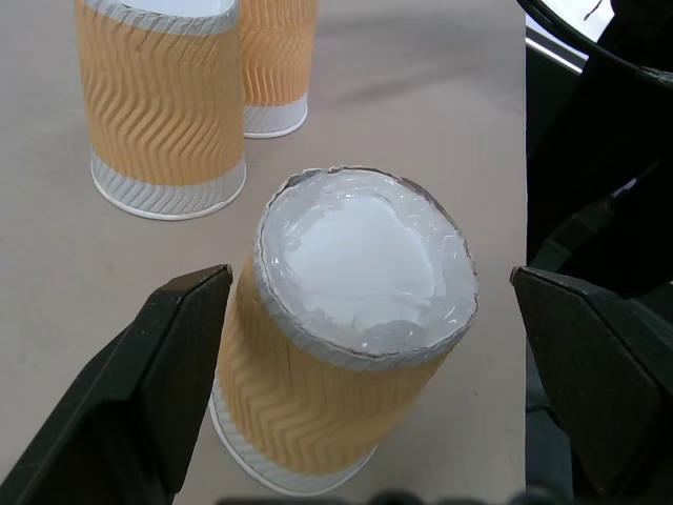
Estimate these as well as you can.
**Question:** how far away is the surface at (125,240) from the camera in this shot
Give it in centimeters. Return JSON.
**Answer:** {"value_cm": 17.8}

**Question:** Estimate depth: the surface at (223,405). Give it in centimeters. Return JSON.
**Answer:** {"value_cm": 13.3}

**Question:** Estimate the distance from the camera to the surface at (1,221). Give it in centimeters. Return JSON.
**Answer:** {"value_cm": 16.9}

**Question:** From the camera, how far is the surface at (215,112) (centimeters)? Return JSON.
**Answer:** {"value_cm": 16.5}

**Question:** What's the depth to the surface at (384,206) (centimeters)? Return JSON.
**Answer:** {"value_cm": 10.4}

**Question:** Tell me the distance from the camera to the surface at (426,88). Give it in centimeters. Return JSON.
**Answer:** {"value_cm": 32.7}

